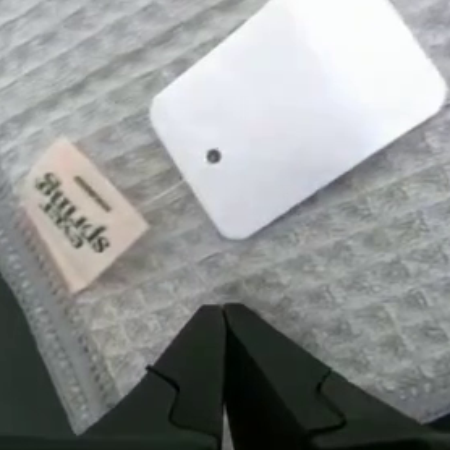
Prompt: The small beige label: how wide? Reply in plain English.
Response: Around 31 mm, I'd say.

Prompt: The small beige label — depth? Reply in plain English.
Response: Somewhere near 124 mm.

